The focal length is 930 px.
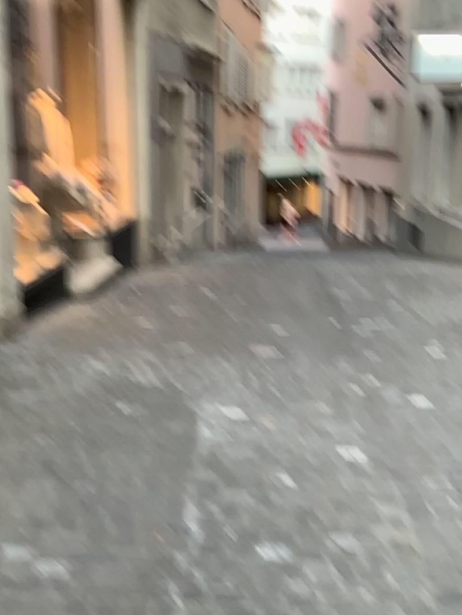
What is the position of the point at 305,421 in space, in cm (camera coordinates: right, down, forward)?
(36, 56, 453)

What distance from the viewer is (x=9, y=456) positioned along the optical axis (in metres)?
3.84

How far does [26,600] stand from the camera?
2.68 metres

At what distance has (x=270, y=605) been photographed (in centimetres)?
271

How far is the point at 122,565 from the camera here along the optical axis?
9.55 feet

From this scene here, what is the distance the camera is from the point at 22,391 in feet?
15.7

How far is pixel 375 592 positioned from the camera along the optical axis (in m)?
2.81

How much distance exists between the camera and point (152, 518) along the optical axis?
3.29 meters

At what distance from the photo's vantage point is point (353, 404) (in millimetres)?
4857

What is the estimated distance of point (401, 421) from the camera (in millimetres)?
4554
